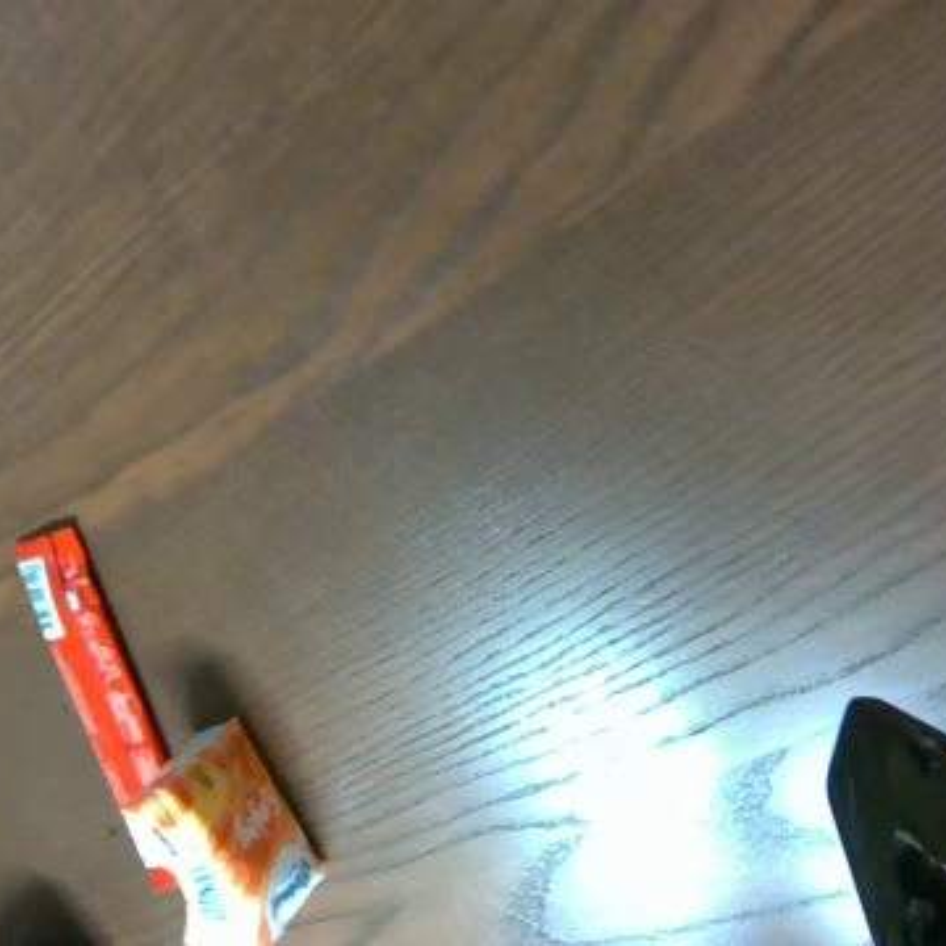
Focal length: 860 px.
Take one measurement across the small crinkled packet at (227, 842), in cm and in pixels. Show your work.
True size ≈ 5.0 cm
Edges: (173, 874), (287, 808)
Size in pixels = √((287 − 173)² + (874 − 808)²) = 132 px
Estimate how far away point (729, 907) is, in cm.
29.6
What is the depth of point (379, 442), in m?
0.29
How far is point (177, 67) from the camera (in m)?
0.28
